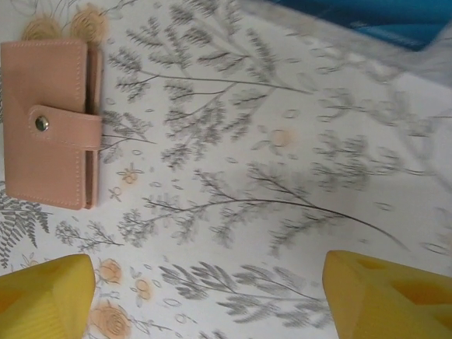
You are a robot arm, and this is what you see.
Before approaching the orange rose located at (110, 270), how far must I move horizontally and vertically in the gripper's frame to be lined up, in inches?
left: 2.6 inches / down: 3.5 inches
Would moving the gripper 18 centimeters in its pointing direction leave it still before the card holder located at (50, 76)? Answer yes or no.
no
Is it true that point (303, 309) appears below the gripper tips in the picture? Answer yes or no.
yes
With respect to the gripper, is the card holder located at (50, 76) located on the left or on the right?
left
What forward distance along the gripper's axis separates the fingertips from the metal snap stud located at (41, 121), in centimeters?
10.6 centimeters
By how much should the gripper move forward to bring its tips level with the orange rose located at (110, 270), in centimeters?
8.4 centimeters
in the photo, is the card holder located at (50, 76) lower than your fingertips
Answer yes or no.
no
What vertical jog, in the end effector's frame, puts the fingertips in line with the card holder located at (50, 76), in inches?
up: 1.4 inches
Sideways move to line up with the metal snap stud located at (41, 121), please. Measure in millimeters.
left: 100 millimeters
